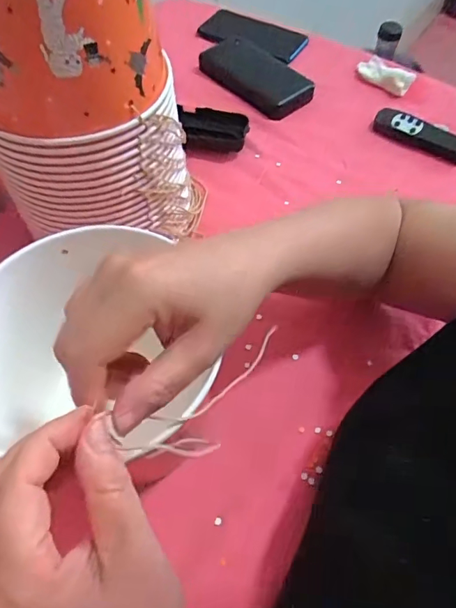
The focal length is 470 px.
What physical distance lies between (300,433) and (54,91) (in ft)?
1.02

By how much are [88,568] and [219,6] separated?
79.1cm

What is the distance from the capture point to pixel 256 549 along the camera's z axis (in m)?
0.35

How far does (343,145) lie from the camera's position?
580mm

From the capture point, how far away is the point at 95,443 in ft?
0.65

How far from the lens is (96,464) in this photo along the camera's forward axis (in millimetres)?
194

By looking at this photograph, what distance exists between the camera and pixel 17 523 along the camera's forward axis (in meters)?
0.17

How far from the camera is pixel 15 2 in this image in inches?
10.54

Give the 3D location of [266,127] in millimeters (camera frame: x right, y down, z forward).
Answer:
(46, -215, 576)

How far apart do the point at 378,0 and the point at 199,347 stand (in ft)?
2.87

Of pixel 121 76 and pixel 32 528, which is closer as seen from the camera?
pixel 32 528

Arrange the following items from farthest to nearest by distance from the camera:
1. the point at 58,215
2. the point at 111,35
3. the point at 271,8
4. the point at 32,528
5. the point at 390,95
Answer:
the point at 271,8
the point at 390,95
the point at 58,215
the point at 111,35
the point at 32,528

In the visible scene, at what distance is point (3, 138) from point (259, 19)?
1.745ft

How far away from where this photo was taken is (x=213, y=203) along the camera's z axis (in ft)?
1.72

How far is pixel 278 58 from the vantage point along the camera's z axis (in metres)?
0.64

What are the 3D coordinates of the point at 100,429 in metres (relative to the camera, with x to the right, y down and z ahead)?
(-0.055, 0.054, 0.204)

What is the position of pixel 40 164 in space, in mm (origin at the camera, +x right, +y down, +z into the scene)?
(-143, -106, 362)

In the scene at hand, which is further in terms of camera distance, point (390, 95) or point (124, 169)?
point (390, 95)

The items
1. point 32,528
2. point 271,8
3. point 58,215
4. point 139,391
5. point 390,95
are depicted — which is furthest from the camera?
point 271,8

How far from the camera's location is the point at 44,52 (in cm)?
29.2

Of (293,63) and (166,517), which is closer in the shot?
(166,517)

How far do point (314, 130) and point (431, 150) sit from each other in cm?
14.1
